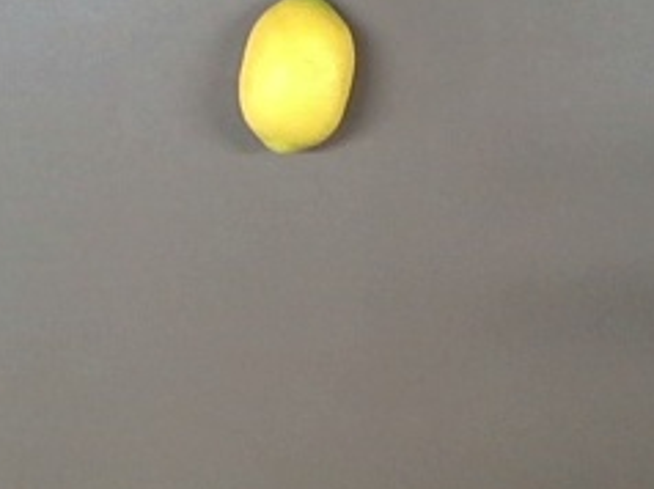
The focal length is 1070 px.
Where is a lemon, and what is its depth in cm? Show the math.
Position in the image: (295, 70)
Edge pixels: (240, 70), (355, 70)
Apparent size = 355 - 240 = 115 px
True size: about 6.3 cm
Distance from the camera = focal length * true size / apparent size = 1070 * 6.3 / 115 = 58.6 cm
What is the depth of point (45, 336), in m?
0.660
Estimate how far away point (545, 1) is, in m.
0.618
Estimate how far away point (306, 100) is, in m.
0.576
